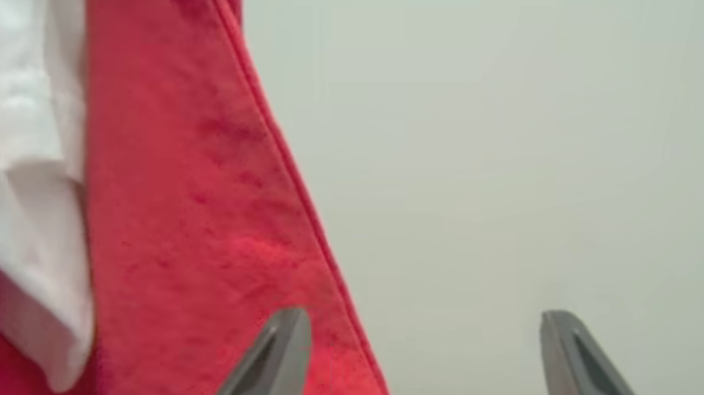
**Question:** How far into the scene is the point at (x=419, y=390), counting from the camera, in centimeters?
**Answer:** That's 71.8 centimeters.

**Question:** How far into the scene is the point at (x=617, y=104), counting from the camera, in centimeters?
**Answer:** That's 59.3 centimeters.

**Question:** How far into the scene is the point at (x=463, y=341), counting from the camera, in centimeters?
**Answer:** That's 68.9 centimeters.

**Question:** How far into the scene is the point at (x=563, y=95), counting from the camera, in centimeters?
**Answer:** That's 60.9 centimeters.

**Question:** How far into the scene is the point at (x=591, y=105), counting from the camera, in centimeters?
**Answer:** That's 60.1 centimeters.

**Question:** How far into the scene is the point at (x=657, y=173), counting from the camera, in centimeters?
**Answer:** That's 59.0 centimeters.

